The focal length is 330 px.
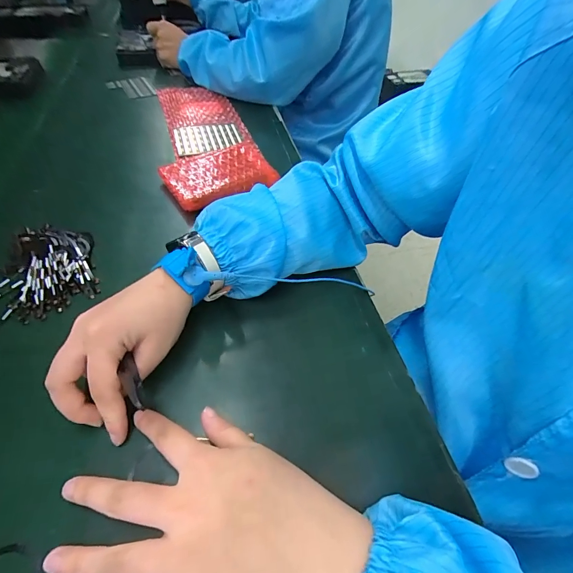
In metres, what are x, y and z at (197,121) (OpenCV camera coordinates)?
(-0.146, -0.270, 0.542)

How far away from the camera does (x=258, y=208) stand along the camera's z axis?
289 millimetres

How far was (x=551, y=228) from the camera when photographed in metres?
0.194

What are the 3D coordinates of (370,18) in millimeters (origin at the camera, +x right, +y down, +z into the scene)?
(147, -467, 578)

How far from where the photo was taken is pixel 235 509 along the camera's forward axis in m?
0.165

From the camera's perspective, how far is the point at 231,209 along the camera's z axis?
285 mm

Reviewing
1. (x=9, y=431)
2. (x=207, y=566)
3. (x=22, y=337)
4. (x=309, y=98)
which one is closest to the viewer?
(x=207, y=566)

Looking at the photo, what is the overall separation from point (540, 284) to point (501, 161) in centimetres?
7.9

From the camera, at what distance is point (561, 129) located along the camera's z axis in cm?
17.2

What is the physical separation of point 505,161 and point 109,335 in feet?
0.871

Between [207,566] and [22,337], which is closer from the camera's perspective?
[207,566]

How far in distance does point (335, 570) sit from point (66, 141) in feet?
2.324

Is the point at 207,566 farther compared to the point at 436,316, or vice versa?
the point at 436,316

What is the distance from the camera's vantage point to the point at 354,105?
27.12 inches

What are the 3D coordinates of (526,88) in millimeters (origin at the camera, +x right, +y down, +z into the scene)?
(123, -102, 170)

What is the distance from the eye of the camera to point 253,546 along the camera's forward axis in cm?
15.3

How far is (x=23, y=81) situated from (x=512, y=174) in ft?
2.651

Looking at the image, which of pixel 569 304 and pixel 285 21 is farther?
pixel 285 21

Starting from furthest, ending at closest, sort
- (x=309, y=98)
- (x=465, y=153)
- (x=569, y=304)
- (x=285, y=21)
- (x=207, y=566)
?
(x=309, y=98), (x=285, y=21), (x=465, y=153), (x=569, y=304), (x=207, y=566)

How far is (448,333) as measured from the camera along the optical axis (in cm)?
26.2

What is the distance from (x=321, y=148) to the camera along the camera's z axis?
2.403 feet

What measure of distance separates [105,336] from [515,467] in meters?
0.296

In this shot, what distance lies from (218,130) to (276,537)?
52.9 cm
